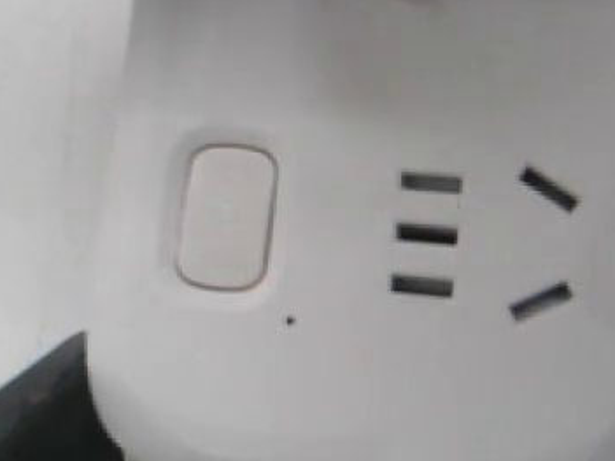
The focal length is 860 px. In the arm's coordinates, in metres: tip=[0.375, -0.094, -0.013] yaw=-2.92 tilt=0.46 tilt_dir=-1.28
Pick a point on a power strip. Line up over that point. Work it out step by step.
Power strip: pixel (391, 395)
Where the gripper would land: (381, 427)
Error right in the picture ≈ 0.002 m
Error up in the picture ≈ 0.008 m
Picture right, in the arm's axes = (cos(yaw), sin(yaw)) = (cos(-2.92), sin(-2.92)) = (-0.976, -0.220)
Picture up, in the arm's axes = (-sin(yaw), cos(yaw)) = (0.220, -0.976)
Move = error right * picture right + error up * picture up = 0.002 * (-0.976, -0.220) + 0.008 * (0.220, -0.976) = (0.000, -0.008) m
Goal = tip + move = (0.375, -0.094) + (0.000, -0.008) = (0.375, -0.102) m
Length of the move = sqrt(0.000^2 + (-0.008)^2) = 0.008 m
Lined up already (within 0.02 m)? 0.008 < 0.02, so yes
